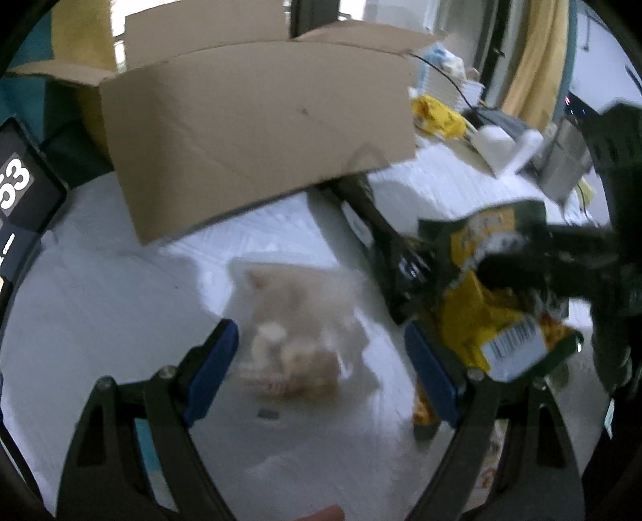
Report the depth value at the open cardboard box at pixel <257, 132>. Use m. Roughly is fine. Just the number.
0.13
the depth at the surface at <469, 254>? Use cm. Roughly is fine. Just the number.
12
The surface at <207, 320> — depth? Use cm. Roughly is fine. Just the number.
13
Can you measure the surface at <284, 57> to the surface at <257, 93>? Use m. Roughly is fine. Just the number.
0.03
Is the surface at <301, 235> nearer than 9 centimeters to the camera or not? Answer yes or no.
No.
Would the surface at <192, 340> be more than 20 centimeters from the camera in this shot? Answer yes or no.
No.
